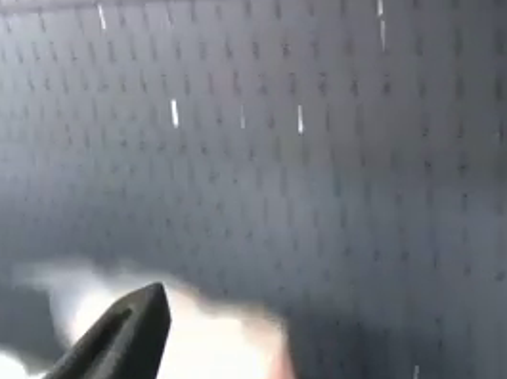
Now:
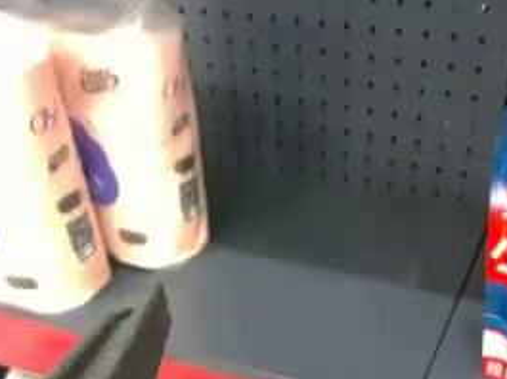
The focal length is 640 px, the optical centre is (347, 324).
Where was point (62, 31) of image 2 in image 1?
hidden
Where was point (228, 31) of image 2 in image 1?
[352, 261]
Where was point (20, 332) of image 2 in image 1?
out of view
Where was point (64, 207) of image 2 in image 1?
out of view
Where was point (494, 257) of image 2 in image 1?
out of view
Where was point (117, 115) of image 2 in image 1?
out of view
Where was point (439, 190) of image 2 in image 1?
out of view
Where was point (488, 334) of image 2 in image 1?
out of view
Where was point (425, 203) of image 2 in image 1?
out of view
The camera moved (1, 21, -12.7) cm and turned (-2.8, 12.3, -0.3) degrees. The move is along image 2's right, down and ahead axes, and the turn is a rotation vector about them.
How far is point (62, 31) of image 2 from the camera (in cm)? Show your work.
In image 1: hidden, so can't triangulate
Depth ≈ 44.8 cm
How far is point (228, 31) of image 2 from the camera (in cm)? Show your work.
In image 1: (352, 261)
Lens distortion: small
With the camera's turn undone = (352, 261) rotated by (2.8, -12.3, 0.3) degrees = (213, 227)
Parallax in y = 227 - 31 = 196 px
Pixels from centre = 227 - 324 = -97 px
Depth = (focal length × move down - pixels from centre × move ahead) / parallax = (640 × 21 - (-97) × (-12.7)) / 196 = (13440 - 1231.9) / 196 = 12208.1 / 196 = 62.3 cm
